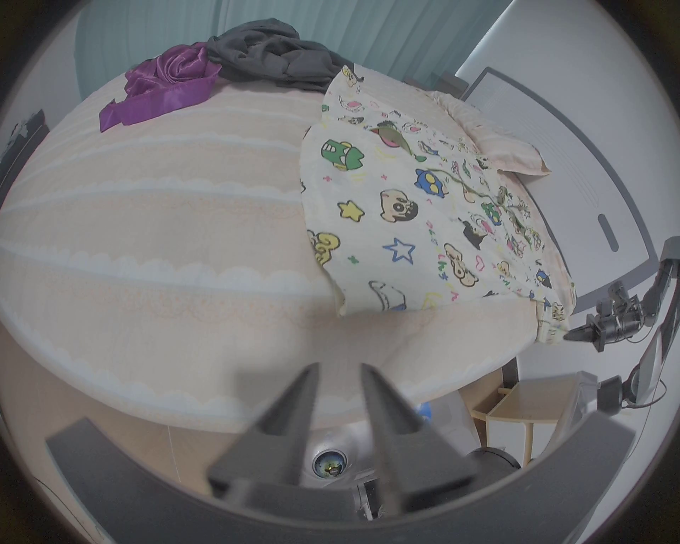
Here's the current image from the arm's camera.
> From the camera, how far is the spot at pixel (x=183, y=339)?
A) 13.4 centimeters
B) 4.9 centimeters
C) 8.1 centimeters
C
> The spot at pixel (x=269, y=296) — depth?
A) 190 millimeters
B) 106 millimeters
B
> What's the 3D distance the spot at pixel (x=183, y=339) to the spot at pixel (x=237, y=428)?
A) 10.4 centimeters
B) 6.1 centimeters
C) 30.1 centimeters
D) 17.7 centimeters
B
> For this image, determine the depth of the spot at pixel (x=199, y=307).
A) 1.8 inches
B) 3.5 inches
B
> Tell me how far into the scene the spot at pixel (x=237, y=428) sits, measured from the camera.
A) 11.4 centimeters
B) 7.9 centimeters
B
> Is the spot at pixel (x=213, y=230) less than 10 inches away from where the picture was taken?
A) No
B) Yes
B
